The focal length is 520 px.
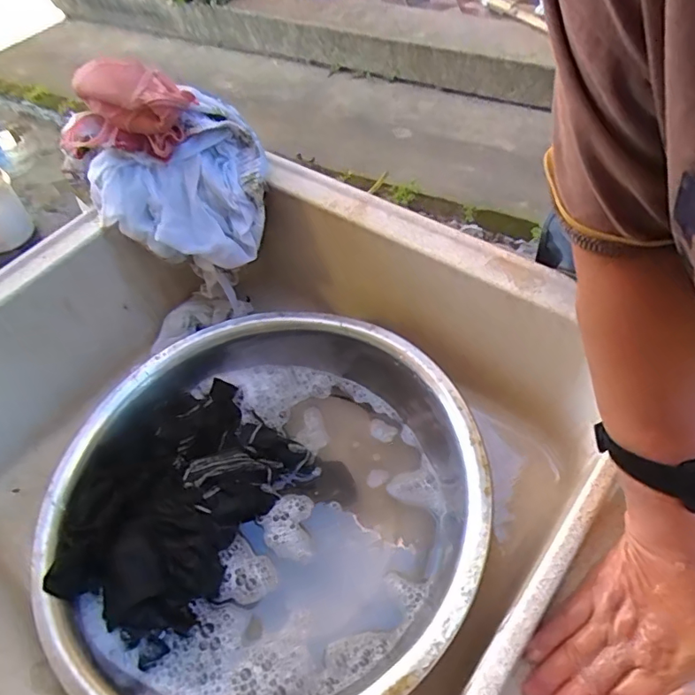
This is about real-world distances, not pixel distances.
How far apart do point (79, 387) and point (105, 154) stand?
27.7cm

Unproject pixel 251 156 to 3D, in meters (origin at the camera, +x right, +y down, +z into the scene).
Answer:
(-0.105, -0.209, 0.567)

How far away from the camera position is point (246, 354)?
64.5 cm

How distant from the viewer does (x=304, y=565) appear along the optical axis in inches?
19.91

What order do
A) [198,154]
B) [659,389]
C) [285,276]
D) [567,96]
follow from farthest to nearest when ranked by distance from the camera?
1. [285,276]
2. [198,154]
3. [659,389]
4. [567,96]

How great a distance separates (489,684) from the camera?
1.138 ft

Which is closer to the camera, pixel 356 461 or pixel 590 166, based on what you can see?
pixel 590 166

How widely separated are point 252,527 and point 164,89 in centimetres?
44.3

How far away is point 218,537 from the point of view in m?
0.518

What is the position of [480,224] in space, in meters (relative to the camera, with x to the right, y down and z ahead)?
(0.440, -0.408, 1.722)

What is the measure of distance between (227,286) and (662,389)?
512 millimetres

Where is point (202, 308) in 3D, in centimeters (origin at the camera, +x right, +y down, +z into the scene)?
(-19.0, -5.1, 68.0)

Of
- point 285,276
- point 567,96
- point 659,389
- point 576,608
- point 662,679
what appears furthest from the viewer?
point 285,276

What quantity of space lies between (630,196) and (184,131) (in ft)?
1.514

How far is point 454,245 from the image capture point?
509 mm

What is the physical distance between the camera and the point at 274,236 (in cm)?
66.7

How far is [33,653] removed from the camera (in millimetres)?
439

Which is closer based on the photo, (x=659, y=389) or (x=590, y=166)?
(x=590, y=166)

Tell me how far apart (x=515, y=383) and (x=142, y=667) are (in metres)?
0.441

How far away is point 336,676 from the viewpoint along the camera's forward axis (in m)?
0.443

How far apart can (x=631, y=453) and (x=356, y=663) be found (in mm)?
292

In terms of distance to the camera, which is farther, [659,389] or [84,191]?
[84,191]

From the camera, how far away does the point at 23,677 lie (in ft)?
1.294
